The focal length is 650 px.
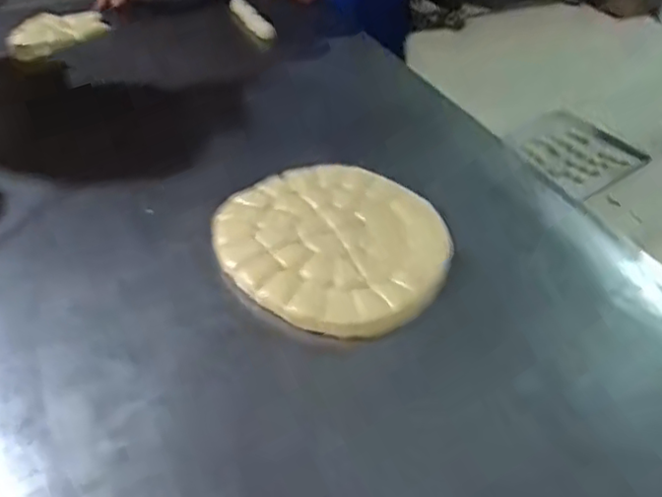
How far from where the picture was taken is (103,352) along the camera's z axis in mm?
718

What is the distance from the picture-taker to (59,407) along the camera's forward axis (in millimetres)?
670

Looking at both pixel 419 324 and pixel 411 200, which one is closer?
pixel 419 324

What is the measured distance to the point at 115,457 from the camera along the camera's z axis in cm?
62.3

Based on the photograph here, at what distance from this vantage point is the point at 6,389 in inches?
27.02

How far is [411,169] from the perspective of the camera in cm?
101.8

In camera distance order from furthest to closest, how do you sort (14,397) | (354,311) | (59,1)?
1. (59,1)
2. (354,311)
3. (14,397)

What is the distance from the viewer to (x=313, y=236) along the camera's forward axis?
0.850m

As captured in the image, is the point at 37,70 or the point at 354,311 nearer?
the point at 354,311

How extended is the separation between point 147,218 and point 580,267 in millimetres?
600

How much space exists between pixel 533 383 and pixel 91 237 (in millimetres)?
583

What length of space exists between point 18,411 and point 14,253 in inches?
9.06

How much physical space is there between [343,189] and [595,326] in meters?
0.397

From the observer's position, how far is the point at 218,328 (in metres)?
0.756

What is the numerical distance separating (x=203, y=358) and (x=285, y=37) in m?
1.026

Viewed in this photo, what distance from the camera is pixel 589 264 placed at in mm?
893

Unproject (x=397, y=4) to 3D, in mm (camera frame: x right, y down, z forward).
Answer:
(158, -580, 1536)

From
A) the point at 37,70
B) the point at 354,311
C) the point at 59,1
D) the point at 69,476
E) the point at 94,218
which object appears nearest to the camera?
the point at 69,476

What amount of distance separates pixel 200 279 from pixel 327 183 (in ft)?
0.817

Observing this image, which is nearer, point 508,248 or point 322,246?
point 322,246

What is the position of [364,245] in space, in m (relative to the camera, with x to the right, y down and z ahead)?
(0.044, -0.005, 0.852)

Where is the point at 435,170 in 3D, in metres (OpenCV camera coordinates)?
(0.163, -0.122, 1.002)

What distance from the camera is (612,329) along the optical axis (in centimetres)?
86.9
